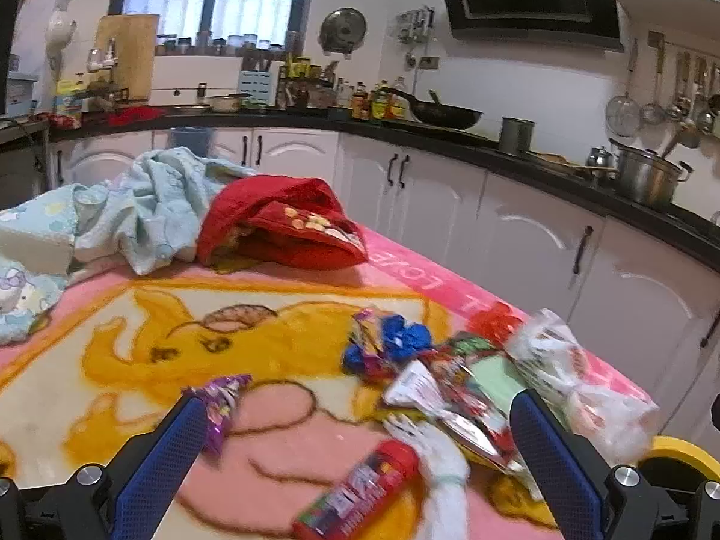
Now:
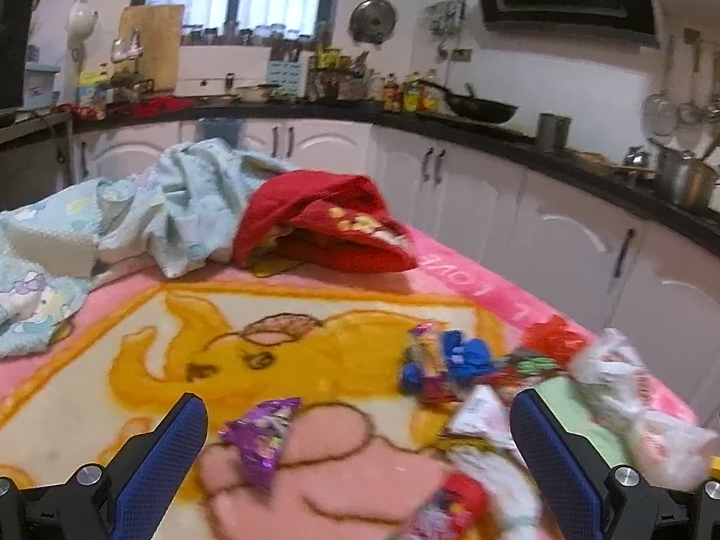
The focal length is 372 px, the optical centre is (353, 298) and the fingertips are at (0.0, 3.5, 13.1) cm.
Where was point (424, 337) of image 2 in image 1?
[366, 321]
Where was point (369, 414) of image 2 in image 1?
[314, 391]
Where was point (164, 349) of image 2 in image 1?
[131, 336]
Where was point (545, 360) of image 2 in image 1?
[481, 341]
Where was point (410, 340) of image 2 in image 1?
[354, 324]
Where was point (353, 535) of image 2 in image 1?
[294, 494]
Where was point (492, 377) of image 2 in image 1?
[426, 354]
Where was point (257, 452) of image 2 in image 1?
[209, 419]
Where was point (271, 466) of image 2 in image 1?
[220, 431]
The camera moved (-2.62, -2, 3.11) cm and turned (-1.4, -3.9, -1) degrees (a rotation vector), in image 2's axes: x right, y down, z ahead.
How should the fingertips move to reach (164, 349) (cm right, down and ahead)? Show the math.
Same point in image 1: (131, 336)
Lens distortion: noticeable, but triangulation still works here
With the camera's turn undone = (131, 336) rotated by (1.4, 3.9, 1) degrees = (164, 322)
Shift in y = 322 − 349 = -27 px
Pixels from centre = 322 − 298 = 24 px
Depth = (focal length × move down − pixels from centre × move ahead) / shift = (372 × (-2) − 24 × 3.11) / (-27) = (-744 − 74.64) / (-27) = -818.64 / (-27) = 30.3 cm
Right of the camera ≈ -17.2 cm
Down from the camera ≈ 4.6 cm
From the fingertips = (right, down, depth) − fingertips = (-17.2, 4.6, 30.3) − (0.0, 3.5, 13.1) = (-17.2, 1.1, 17.2) cm
Between the fingers? no
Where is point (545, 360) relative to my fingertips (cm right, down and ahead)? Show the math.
Same point in image 1: (481, 341)
Lens distortion: too large to triangulate
Depth by eye ≈ 29.1 cm
Right of the camera ≈ 16.7 cm
Down from the camera ≈ 5.4 cm
From the fingertips = (right, down, depth) − fingertips = (16.7, 5.4, 29.1) − (0.0, 3.5, 13.1) = (16.7, 1.9, 16.0) cm
Between the fingers? no
